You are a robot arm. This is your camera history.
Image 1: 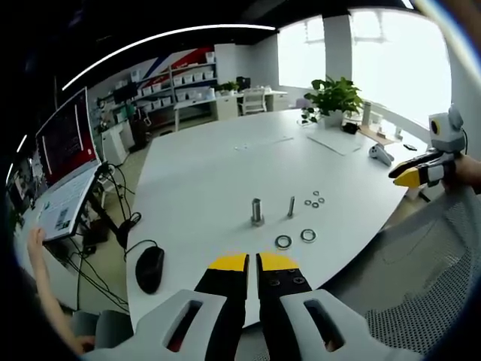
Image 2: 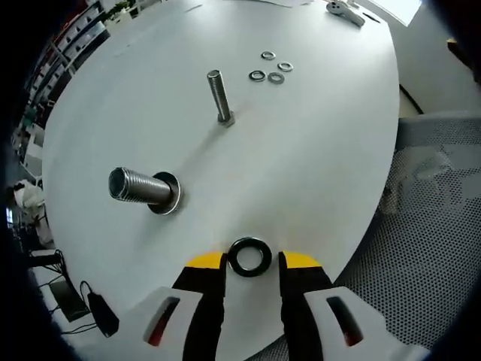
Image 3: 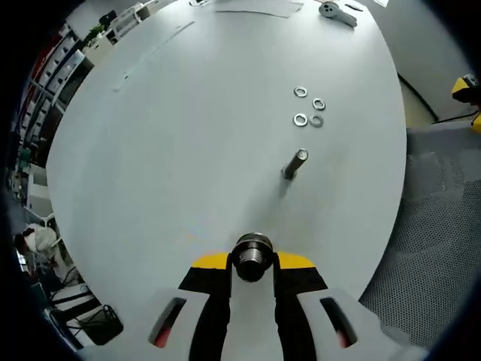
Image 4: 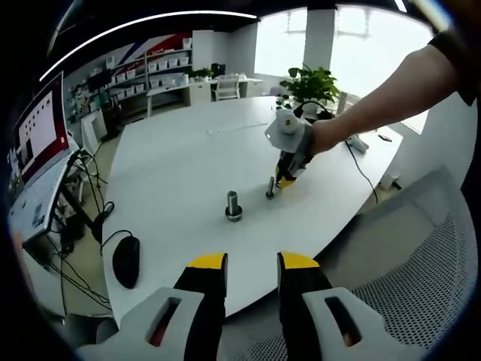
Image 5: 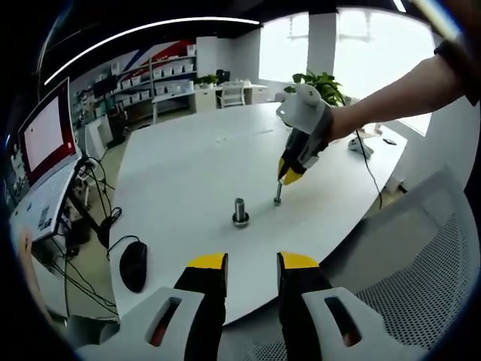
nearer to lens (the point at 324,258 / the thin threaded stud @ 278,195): The point at 324,258.
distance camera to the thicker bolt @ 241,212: 0.320 m.
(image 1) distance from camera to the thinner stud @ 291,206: 0.361 m.
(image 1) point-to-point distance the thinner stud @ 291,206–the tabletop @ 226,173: 0.282 m.
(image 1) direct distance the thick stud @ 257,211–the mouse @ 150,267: 0.269 m.
